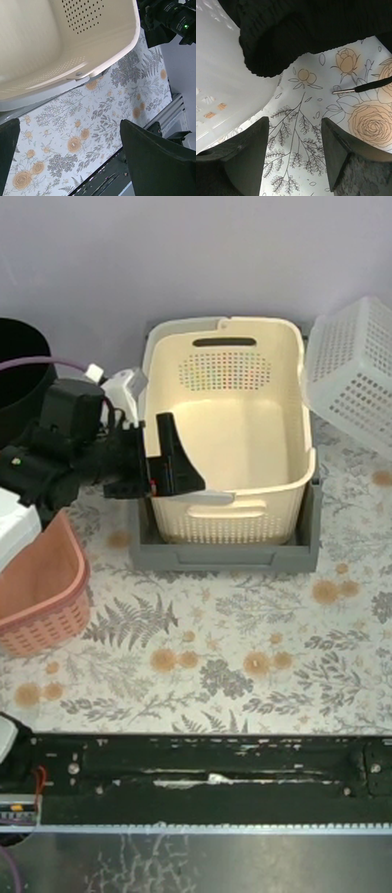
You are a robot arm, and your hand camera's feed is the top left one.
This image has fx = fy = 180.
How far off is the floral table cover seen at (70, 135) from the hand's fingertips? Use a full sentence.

Right now, the floral table cover seen at (70, 135) is 30.4 centimetres from the gripper tips.

